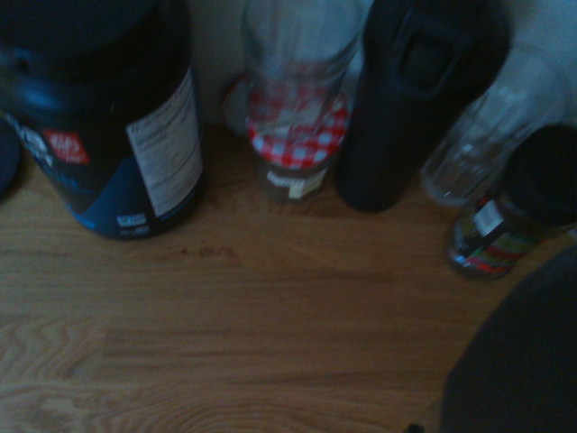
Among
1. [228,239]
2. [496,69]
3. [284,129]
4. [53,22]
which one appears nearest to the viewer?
[53,22]

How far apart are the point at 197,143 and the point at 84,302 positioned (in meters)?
0.171

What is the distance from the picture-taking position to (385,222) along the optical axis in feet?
1.675

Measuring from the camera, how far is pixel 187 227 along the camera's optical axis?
0.494m

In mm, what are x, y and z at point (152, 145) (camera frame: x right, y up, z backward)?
(-90, 43, -359)

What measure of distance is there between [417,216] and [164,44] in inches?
11.66

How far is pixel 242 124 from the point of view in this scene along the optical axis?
505 mm

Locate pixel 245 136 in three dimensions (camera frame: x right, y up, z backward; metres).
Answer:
(-0.042, 0.072, -0.526)

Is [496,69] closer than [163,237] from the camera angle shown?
Yes

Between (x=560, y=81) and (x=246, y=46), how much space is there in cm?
25.2

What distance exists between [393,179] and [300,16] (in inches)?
5.94

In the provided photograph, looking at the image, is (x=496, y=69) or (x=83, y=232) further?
(x=83, y=232)

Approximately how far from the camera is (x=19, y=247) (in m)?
0.477

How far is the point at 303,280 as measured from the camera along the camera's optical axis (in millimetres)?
485

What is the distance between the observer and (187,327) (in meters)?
0.463

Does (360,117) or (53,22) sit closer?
(53,22)

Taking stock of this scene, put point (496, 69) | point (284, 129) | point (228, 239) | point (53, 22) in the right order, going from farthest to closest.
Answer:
1. point (228, 239)
2. point (284, 129)
3. point (496, 69)
4. point (53, 22)

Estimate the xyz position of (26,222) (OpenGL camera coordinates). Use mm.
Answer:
(-232, -10, -486)

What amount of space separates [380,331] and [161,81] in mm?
282

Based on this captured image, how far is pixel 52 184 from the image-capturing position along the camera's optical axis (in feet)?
1.303

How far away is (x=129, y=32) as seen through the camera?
0.926ft

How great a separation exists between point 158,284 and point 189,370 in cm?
7.8

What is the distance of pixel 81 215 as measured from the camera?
1.422 feet
